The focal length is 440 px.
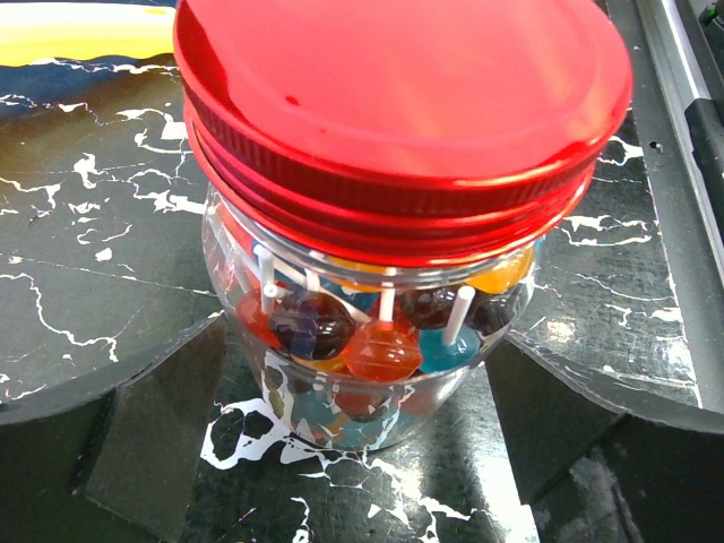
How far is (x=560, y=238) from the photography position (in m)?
0.214

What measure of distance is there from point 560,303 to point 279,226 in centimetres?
16.7

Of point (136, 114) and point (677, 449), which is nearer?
point (677, 449)

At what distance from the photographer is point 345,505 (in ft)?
0.489

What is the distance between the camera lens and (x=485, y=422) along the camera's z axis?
0.167 metres

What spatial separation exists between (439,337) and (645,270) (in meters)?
0.172

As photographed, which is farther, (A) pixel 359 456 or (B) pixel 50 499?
(A) pixel 359 456

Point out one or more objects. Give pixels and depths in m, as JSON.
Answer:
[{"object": "jar", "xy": [373, 385], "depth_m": 0.094}]

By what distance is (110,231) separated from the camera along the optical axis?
19.7 cm

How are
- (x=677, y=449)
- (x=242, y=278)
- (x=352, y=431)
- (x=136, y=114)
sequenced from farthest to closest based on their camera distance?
1. (x=136, y=114)
2. (x=352, y=431)
3. (x=242, y=278)
4. (x=677, y=449)

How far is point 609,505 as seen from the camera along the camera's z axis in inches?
3.12

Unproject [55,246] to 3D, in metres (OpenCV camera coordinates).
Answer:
(-0.135, -0.013, 0.191)

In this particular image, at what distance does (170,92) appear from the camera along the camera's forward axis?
246mm

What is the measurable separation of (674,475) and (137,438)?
3.72 inches

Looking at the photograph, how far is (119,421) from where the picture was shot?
83 mm

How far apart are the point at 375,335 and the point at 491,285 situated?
0.078 feet

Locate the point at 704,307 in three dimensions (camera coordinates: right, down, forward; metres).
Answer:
(0.160, 0.015, 0.205)

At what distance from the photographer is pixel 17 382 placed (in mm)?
161
